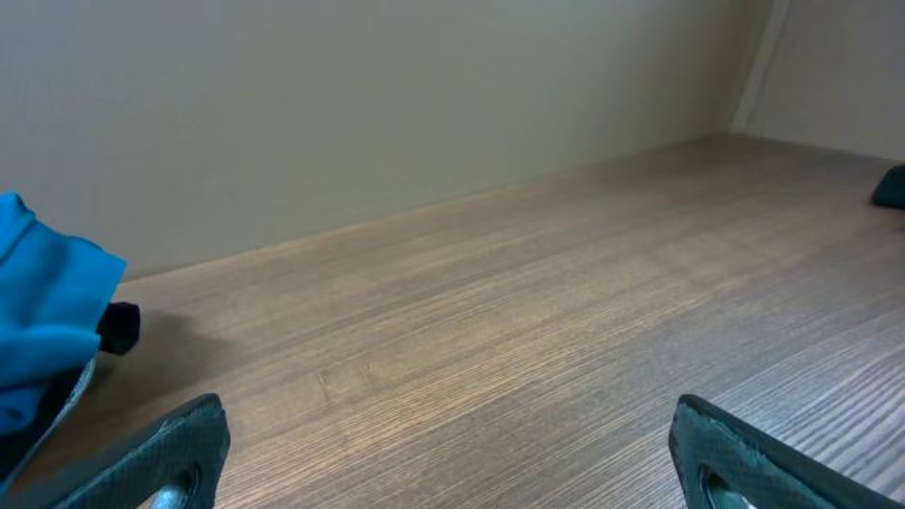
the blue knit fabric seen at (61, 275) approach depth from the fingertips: 20.2 centimetres
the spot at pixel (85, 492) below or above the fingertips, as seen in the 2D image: below
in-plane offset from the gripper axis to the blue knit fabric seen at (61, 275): 26.7 centimetres to the left / 7.6 centimetres down
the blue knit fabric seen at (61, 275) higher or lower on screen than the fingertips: higher
